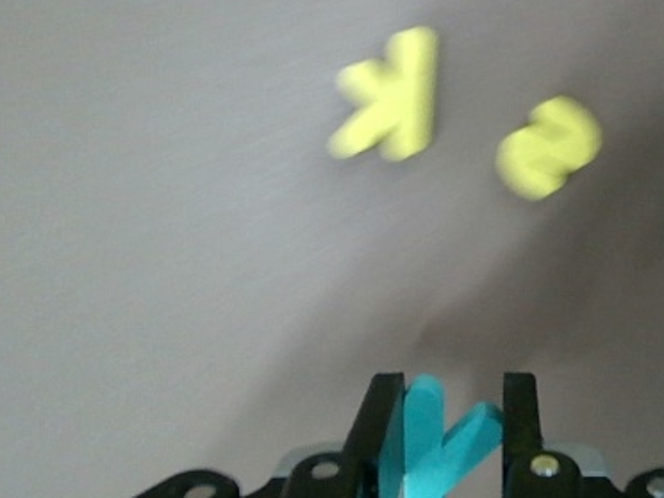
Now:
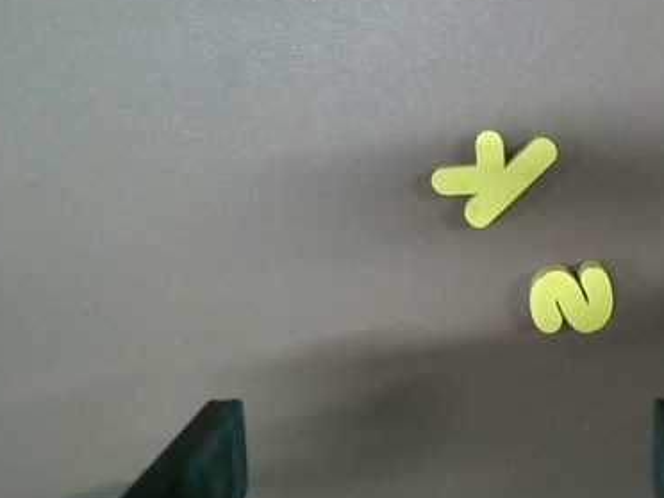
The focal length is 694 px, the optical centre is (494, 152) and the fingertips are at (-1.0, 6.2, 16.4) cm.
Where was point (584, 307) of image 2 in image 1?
[570, 140]
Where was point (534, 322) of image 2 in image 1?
[538, 194]
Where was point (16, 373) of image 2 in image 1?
out of view
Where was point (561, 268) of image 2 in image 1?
[520, 126]
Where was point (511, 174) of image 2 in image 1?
[405, 82]
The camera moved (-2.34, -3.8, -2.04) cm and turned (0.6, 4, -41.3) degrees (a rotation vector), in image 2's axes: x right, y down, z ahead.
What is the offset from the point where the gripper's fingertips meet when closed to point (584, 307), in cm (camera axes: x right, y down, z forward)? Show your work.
Match in image 1: (570, 140)
Lens distortion: small
With the camera's turn undone = (570, 140) rotated by (-0.6, -4, 41.3) degrees = (512, 183)
Disparity in y = 183 - 307 = -124 px
Pixels from centre = 183 - 152 = 31 px
Depth = (focal length · move down - pixels from centre · move ahead) / disparity = (694 · (-3.8) - 31 · (-2.04)) / (-124) = (-2637.2 - (-63.24)) / (-124) = -2573.96 / (-124) = 20.8 cm
Right of the camera = (x - centre x) · depth / focal length = (584 - 494) · 20.8 / 694 = 2.7 cm
Down from the camera = (y - centre y) · depth / focal length = (307 - 152) · 20.8 / 694 = 4.6 cm
From the fingertips = (right, down, depth) - fingertips = (2.7, 4.6, 20.8) - (-1.0, 6.2, 16.4) = (3.7, -1.6, 4.4) cm
Between the fingers? no
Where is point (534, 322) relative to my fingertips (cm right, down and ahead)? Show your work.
Match in image 1: (538, 194)
Lens distortion: small
With the camera's turn undone = (538, 194) rotated by (-0.6, -4, 41.3) degrees = (452, 203)
Disparity in y = 203 - 322 = -119 px
Pixels from centre = 203 - 152 = 51 px
Depth = (focal length · move down - pixels from centre · move ahead) / disparity = (694 · (-3.8) - 51 · (-2.04)) / (-119) = (-2637.2 - (-104.04)) / (-119) = -2533.16 / (-119) = 21.3 cm
Right of the camera = (x - centre x) · depth / focal length = (534 - 494) · 21.3 / 694 = 1.2 cm
Down from the camera = (y - centre y) · depth / focal length = (322 - 152) · 21.3 / 694 = 5.2 cm
From the fingertips = (right, down, depth) - fingertips = (1.2, 5.2, 21.3) - (-1.0, 6.2, 16.4) = (2.2, -1.0, 4.9) cm
Between the fingers? no
